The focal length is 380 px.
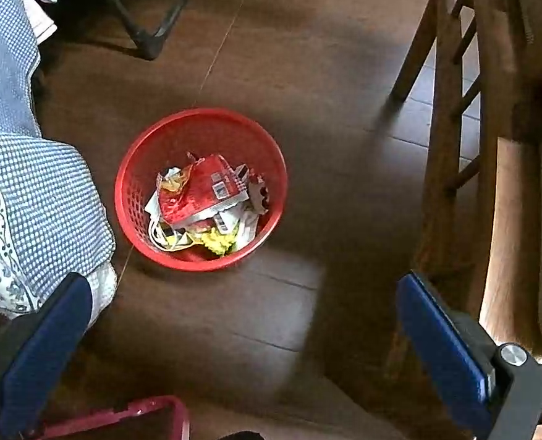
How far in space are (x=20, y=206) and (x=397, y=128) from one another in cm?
61.3

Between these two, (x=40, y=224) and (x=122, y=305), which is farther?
(x=122, y=305)

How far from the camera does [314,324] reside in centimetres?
56.3

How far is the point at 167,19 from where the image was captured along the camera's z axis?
0.73 meters

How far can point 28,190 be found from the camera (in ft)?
1.08

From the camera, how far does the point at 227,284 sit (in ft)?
1.91

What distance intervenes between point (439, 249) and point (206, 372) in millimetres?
397

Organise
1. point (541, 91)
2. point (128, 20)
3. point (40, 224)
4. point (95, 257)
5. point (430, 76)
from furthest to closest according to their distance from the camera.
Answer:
point (430, 76), point (128, 20), point (95, 257), point (40, 224), point (541, 91)

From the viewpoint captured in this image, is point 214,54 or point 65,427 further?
point 214,54

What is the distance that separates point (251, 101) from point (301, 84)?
0.10 metres

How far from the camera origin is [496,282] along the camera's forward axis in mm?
167

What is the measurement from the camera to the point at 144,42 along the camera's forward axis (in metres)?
0.67

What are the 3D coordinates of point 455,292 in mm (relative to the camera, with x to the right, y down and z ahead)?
(123, 51, 231)

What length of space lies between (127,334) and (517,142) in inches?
22.34

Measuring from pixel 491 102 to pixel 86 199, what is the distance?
0.45 m

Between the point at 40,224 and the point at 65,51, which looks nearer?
the point at 40,224

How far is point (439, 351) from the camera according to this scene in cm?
8.6

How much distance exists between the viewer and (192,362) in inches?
21.42

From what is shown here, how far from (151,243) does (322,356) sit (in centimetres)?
30.2

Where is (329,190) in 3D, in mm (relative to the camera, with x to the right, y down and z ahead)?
(98, -48, 628)

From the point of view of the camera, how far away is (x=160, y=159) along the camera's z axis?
50.1 centimetres

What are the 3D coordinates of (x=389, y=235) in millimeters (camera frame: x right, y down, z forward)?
(193, 29, 604)

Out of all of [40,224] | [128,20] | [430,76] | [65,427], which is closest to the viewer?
[40,224]
